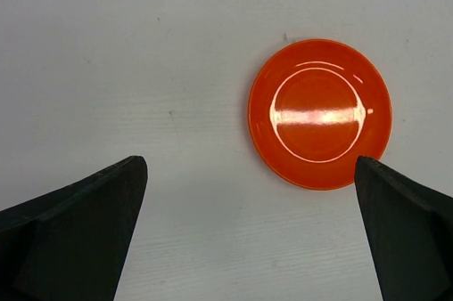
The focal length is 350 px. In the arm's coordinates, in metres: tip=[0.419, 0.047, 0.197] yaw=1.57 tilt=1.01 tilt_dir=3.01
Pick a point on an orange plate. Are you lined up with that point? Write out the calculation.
Orange plate: pixel (320, 105)
Going straight down, the gripper lands at: (218, 165)
Error right in the picture ≈ 0.102 m
Error up in the picture ≈ 0.060 m
Picture right, in the arm's axes = (cos(yaw), sin(yaw)) = (cos(1.57), sin(1.57)) = (0.001, 1.000)
Picture up, in the arm's axes = (-sin(yaw), cos(yaw)) = (-1.000, 0.001)
Move = error right × picture right + error up × picture up = 0.102 × (0.001, 1.000) + 0.060 × (-1.000, 0.001) = (-0.060, 0.102) m
New position = tip + move = (0.419, 0.047) + (-0.060, 0.102) = (0.359, 0.149) m
Distance to move = √((-0.060)² + 0.102²) = 0.118 m
Lined up (within 0.02 m)? 0.118 ≥ 0.02, so no
